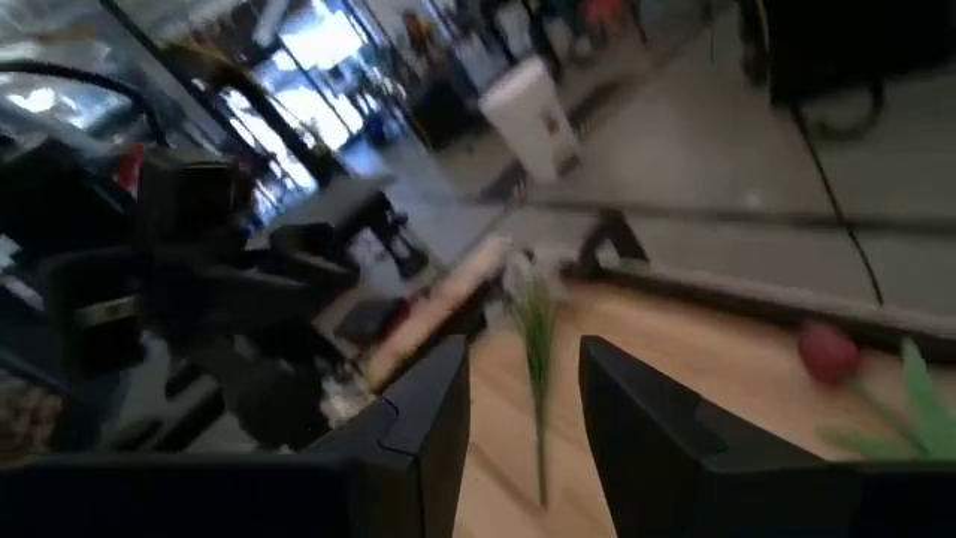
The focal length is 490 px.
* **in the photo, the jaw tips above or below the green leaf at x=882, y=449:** above
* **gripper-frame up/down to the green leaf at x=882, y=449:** 15.5 cm down
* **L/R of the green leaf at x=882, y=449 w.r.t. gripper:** right
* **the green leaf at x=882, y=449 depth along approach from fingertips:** 14.8 cm
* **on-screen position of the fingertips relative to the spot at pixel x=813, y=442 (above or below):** above
